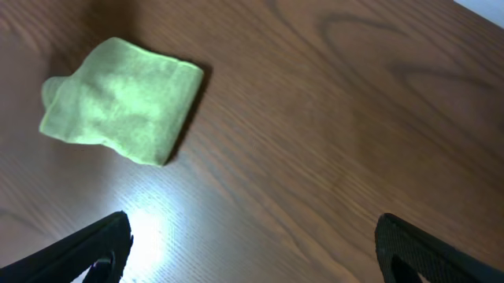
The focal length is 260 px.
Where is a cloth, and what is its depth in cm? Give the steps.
Location: (118, 105)
Edge pixels: (100, 144), (135, 45)
Apparent size = sqrt((135 - 100)^2 + (144 - 45)^2) = 105 px
Real size: about 12.9 cm
Depth = focal length * real size / apparent size = 260 * 12.9 / 105 = 31.9 cm
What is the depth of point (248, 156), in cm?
31.0
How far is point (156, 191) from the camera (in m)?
0.32
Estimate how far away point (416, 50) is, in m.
0.30
